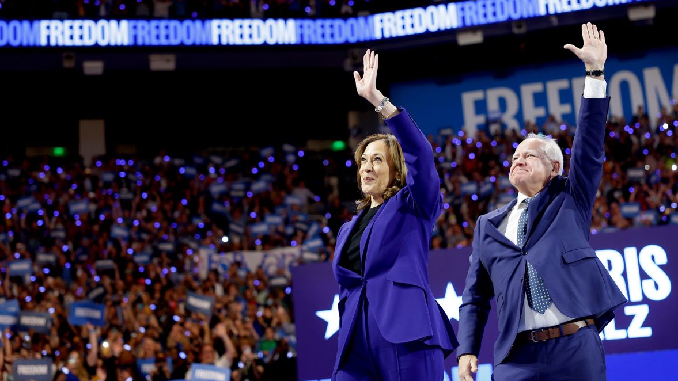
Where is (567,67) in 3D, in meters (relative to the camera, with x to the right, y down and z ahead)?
(4.55, -2.46, 16.18)

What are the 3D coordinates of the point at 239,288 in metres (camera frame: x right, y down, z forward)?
(-1.24, 1.23, 10.15)

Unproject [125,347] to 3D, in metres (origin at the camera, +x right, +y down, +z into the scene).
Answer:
(-2.07, 1.53, 7.85)

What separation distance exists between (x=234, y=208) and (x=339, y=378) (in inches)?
415

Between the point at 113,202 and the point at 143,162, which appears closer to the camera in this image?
the point at 113,202

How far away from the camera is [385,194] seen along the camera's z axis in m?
2.65

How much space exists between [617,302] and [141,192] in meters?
11.5

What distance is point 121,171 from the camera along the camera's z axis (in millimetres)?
13585

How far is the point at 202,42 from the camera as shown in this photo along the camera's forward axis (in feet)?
46.4

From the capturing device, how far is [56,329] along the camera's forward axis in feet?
28.9

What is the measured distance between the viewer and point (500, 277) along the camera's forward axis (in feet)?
8.83

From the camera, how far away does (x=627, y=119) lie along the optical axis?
51.3 feet

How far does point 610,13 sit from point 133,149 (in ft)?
32.1

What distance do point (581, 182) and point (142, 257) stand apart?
9082 mm

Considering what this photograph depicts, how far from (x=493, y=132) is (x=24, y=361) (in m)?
9.74

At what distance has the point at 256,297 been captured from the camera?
9727mm

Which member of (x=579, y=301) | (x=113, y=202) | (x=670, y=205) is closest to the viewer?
(x=579, y=301)

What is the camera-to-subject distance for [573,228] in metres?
2.63

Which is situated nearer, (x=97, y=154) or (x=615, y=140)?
(x=615, y=140)

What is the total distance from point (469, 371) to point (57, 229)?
9972 mm

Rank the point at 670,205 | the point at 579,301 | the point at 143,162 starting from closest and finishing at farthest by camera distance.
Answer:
1. the point at 579,301
2. the point at 670,205
3. the point at 143,162

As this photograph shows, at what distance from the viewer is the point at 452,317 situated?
5443mm

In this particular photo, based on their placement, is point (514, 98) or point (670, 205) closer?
point (670, 205)
